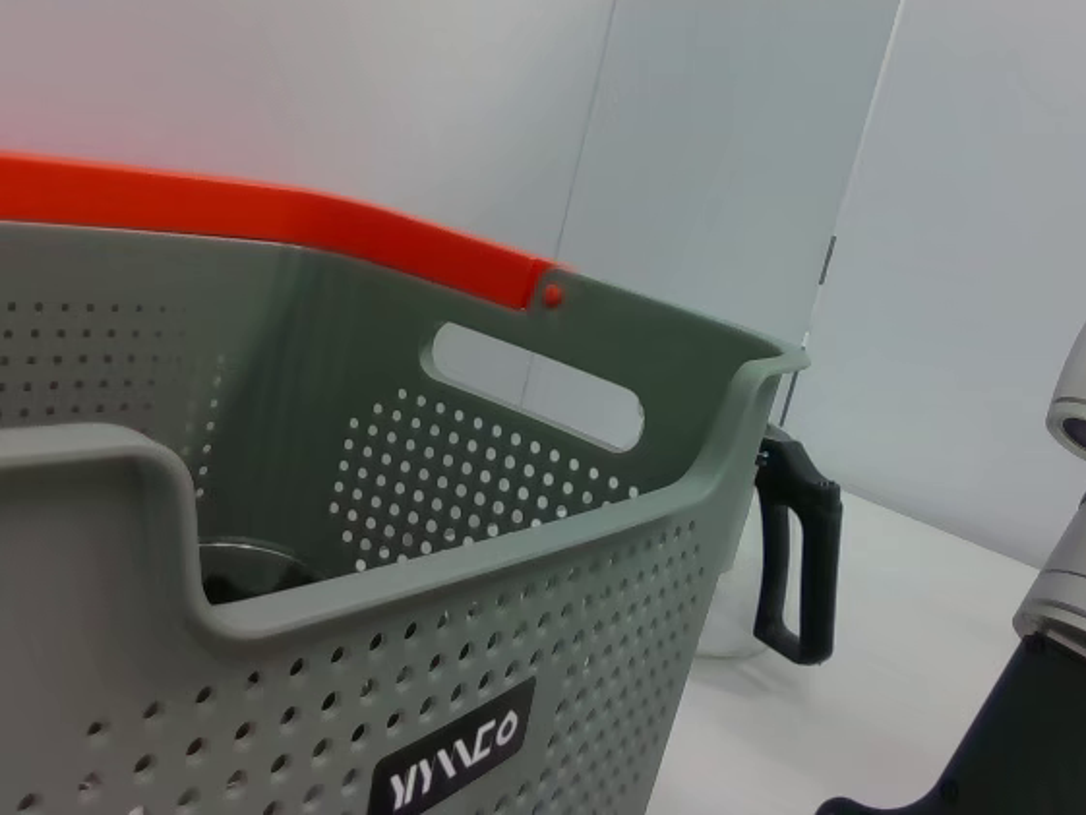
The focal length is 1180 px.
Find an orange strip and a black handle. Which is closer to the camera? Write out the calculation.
Orange strip: at (49, 190), depth: about 42.2 cm
Black handle: at (788, 481), depth: about 58.3 cm
Comparison: 42.2 < 58.3
Closer to the camera: orange strip
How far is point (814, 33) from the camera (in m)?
0.875
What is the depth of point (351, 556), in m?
0.522
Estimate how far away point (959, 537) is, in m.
0.942
